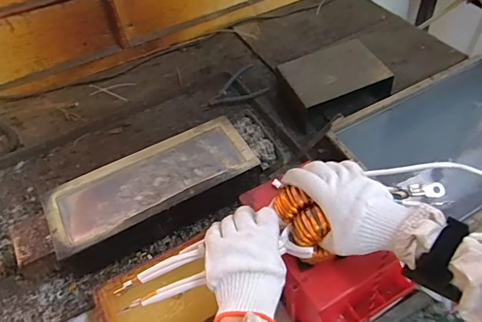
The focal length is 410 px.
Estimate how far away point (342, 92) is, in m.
0.837
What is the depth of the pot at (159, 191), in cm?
71.0
